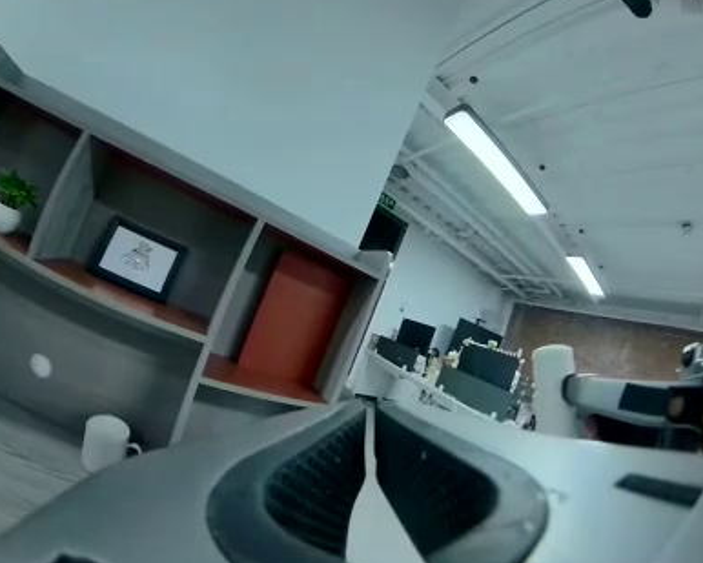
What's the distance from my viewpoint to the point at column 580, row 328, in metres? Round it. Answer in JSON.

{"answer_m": 3.87}

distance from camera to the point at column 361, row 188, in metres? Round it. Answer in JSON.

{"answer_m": 0.67}

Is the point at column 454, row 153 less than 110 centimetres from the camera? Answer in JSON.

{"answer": false}

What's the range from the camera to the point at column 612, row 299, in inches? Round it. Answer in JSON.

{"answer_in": 137}

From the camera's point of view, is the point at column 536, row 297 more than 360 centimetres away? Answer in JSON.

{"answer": true}

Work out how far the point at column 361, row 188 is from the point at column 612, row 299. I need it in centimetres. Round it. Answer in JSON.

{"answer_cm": 520}

